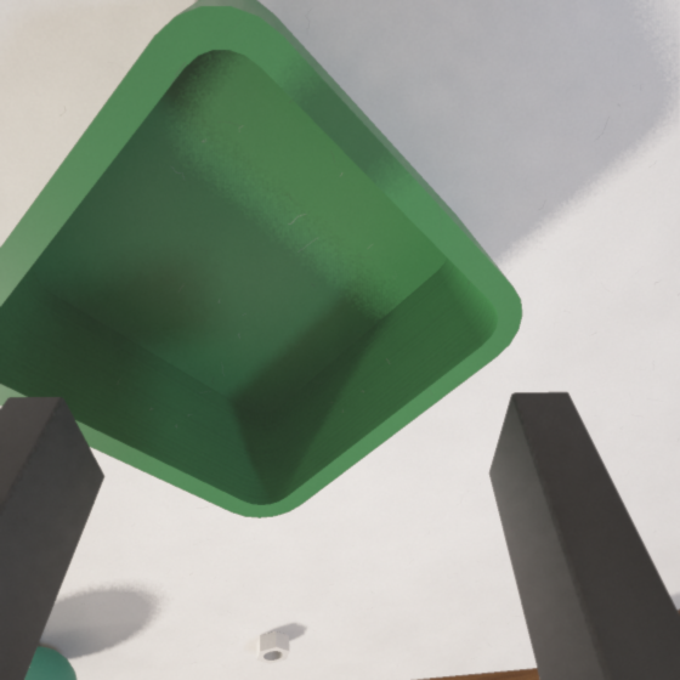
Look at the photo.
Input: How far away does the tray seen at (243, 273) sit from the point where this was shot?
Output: roughly 0.154 m
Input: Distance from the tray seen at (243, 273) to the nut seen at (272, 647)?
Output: roughly 0.218 m
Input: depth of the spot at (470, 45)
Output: roughly 0.130 m
